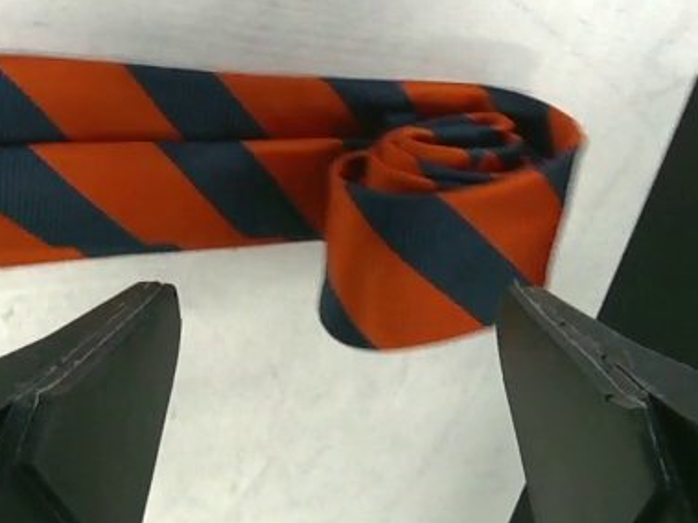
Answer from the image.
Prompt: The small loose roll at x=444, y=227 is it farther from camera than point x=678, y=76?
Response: No

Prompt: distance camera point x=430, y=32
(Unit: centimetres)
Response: ~22.6 cm

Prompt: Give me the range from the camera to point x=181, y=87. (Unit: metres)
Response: ~0.197 m

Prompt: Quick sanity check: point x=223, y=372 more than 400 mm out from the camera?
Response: No

